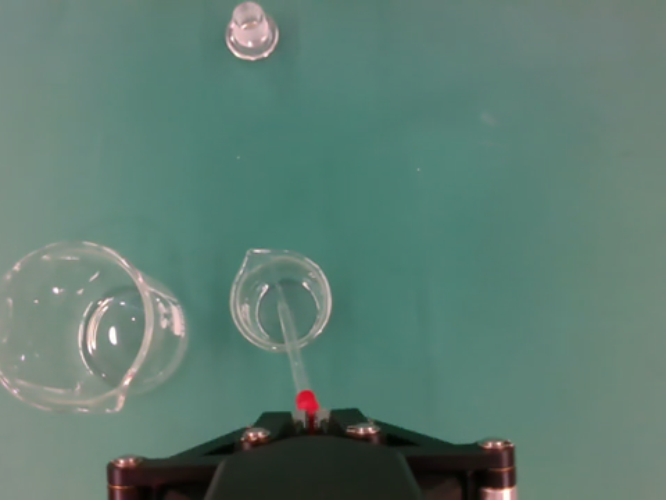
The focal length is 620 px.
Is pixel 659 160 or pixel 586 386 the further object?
pixel 659 160

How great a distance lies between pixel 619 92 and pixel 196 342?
0.352 m

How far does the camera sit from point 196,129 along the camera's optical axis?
0.456 m

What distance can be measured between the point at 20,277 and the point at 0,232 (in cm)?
3.7

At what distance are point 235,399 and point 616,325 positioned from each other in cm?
26.4

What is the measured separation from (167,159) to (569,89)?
0.296 metres

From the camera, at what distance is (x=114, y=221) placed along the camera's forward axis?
1.454ft

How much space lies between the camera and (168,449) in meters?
0.414

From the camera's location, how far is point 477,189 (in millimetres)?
449

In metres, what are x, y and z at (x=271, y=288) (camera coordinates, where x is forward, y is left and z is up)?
(0.432, 0.043, -0.026)

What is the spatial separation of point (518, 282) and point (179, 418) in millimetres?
249

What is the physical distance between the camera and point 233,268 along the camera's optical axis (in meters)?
0.438

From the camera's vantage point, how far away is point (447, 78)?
1.524 ft

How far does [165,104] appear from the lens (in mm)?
460

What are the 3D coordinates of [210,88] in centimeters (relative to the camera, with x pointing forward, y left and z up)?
(46.2, 9.1, 11.9)

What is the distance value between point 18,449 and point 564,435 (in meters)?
0.363

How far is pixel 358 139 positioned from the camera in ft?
1.495

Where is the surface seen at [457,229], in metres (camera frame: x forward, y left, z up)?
(0.444, -0.087, 0.014)

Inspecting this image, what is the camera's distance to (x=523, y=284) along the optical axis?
1.433ft

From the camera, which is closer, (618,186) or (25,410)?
(25,410)
